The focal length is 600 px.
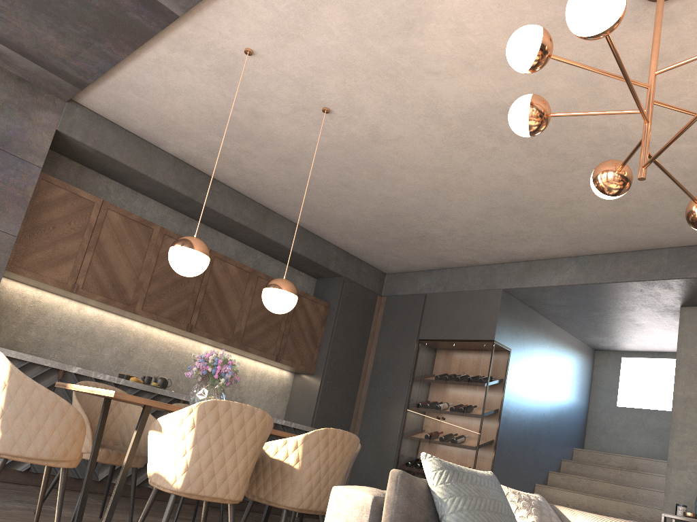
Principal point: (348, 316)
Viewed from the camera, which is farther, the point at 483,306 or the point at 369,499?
the point at 483,306

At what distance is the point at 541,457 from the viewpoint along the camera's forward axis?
687cm

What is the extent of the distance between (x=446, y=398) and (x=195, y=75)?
399cm

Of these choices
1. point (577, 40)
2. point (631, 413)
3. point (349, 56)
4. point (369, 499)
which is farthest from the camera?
point (631, 413)

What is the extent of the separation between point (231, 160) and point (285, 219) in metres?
1.20

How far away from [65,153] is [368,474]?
448cm

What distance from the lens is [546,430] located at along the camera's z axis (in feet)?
22.9

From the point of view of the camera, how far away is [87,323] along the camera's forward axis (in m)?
5.49

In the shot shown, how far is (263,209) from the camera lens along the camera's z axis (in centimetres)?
631

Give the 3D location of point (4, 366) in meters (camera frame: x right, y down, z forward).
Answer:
(-1.52, 0.22, 2.66)

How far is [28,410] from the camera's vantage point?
2.67 meters

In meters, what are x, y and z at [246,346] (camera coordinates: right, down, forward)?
(-1.07, 0.32, 6.30)

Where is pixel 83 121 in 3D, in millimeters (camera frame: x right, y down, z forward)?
(-2214, -1628, 5020)

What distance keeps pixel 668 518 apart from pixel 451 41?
444 centimetres

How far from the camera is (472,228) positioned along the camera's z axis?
5769 millimetres

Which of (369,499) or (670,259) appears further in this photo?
(670,259)

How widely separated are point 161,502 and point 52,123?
3307mm

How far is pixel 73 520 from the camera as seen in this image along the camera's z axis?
10.9ft

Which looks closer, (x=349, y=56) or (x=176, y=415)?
(x=176, y=415)

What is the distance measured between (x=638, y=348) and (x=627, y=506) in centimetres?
220

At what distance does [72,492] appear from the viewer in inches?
186

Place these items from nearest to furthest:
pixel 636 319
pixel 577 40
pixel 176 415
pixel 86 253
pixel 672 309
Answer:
pixel 176 415 → pixel 577 40 → pixel 86 253 → pixel 672 309 → pixel 636 319

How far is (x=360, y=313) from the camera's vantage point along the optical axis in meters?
7.27
